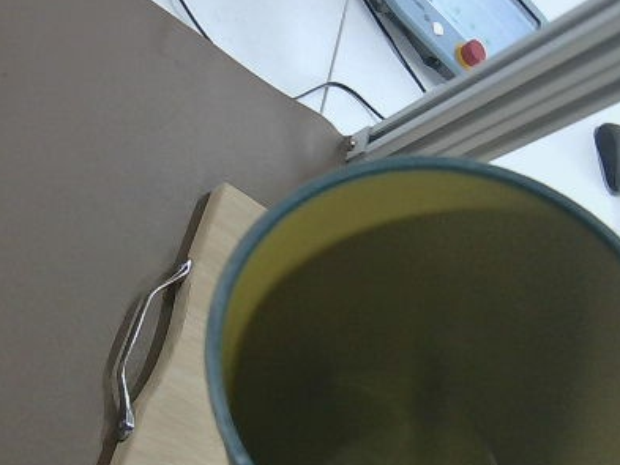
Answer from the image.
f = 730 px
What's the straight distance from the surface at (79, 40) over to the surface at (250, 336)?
About 37.5 centimeters apart.

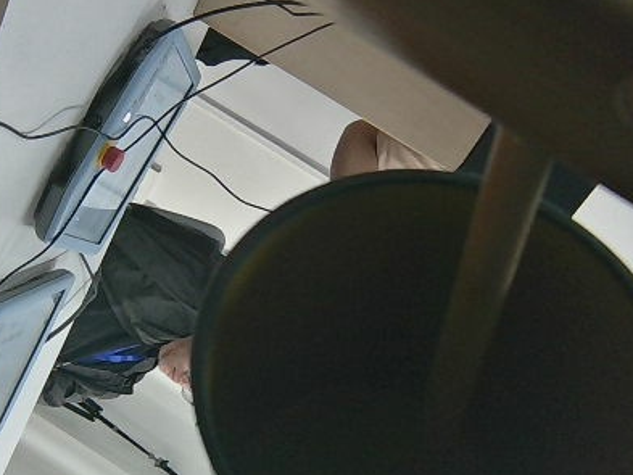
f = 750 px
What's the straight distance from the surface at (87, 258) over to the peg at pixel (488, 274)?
About 108.8 centimeters apart.

